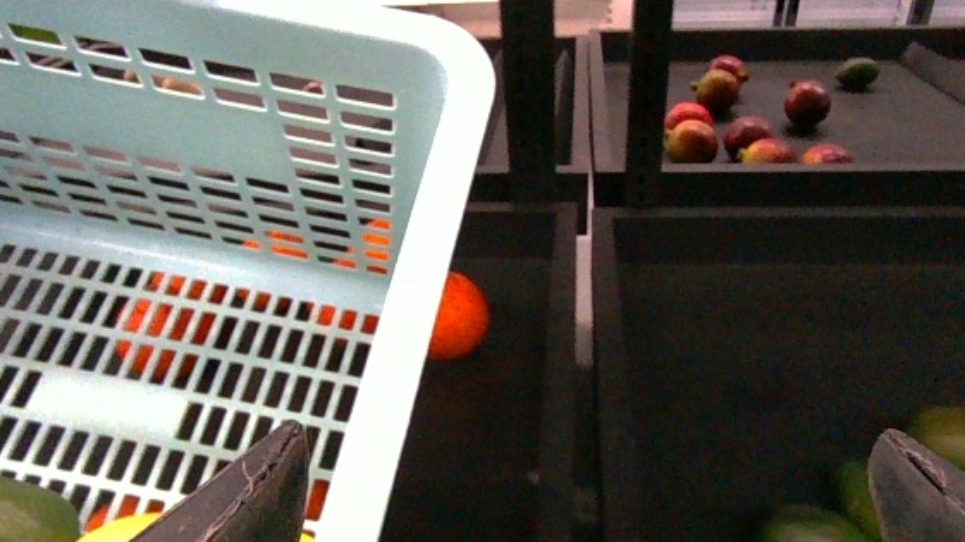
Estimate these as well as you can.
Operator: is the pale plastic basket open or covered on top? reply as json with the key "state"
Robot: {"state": "open"}
Operator: Is the avocado seen at (11, 541) right of the gripper or left of it?
Robot: Left
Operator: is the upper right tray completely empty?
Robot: no, it has fruit in it
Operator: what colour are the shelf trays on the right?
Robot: the trays on the right are black.
